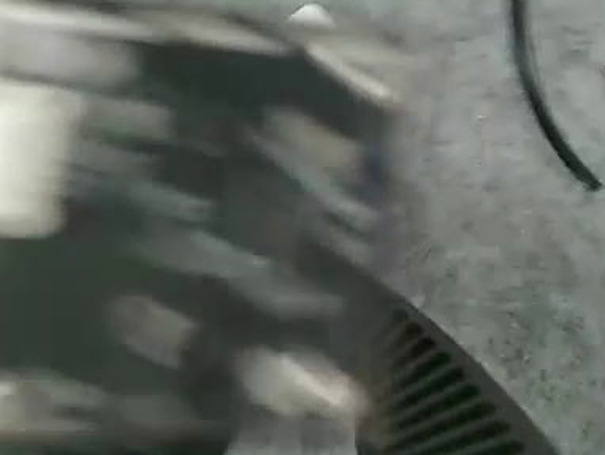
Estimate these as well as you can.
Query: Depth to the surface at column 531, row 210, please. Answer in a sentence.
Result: I'd estimate 23.6 cm.
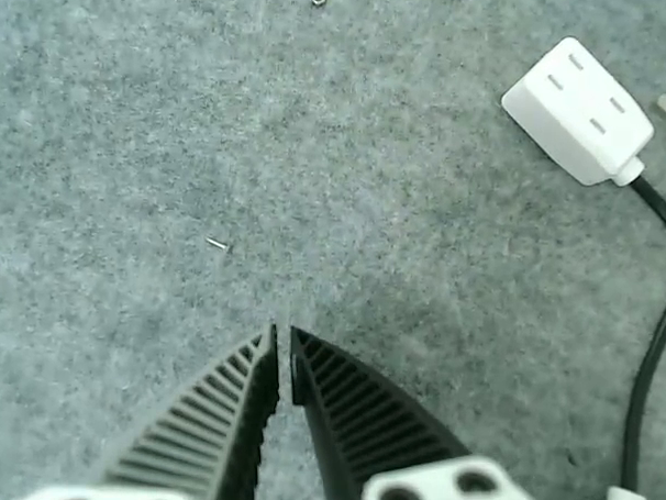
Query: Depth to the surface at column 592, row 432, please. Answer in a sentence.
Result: I'd estimate 16.5 cm.
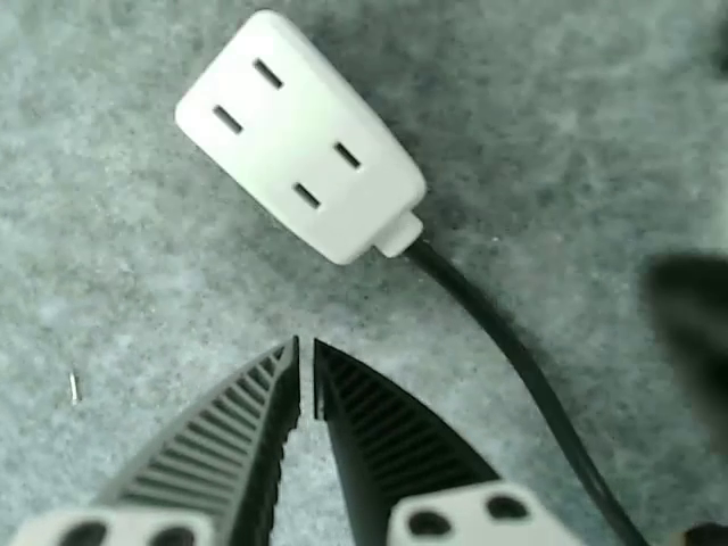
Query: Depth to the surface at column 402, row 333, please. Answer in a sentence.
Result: I'd estimate 12.5 cm.
